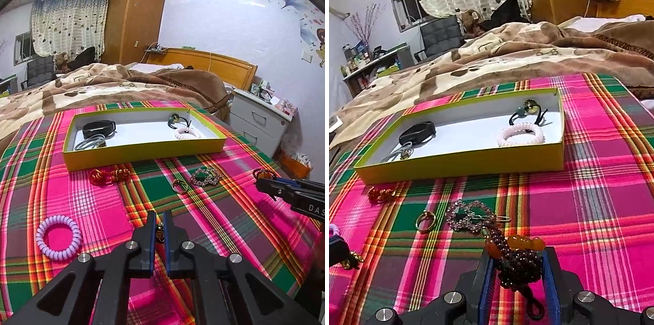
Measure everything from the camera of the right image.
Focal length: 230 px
closer one? the spot at pixel <473, 10> / the spot at pixel <629, 101>
The spot at pixel <629, 101>
How far from the camera would you say the spot at pixel <519, 323> is (feet)?
About 0.4 feet
From where this photo was taken, how far away is the spot at pixel <492, 12> (feet)?
About 7.5 feet
In terms of distance to the camera, which is greater: the spot at pixel <538, 16> or the spot at pixel <415, 87>?
The spot at pixel <538, 16>
Estimate depth: the spot at pixel <425, 69>. Give it in feet.
About 4.0 feet
